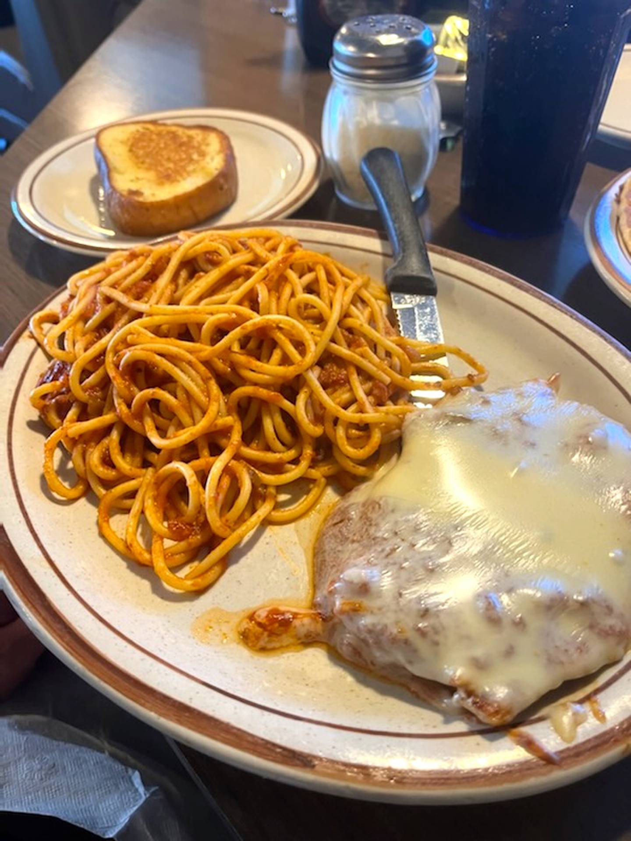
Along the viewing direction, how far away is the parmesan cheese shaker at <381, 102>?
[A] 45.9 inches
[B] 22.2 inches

B

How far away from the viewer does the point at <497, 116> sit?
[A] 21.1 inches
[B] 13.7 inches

A

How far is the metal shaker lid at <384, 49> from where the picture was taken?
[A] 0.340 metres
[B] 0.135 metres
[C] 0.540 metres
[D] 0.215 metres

C

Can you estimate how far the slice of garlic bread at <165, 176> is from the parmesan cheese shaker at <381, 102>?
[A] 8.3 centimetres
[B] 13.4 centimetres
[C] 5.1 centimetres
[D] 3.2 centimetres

B

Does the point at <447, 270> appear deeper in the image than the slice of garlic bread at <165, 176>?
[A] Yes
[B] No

B

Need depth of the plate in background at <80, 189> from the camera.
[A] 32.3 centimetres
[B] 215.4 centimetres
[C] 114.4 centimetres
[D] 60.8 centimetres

D

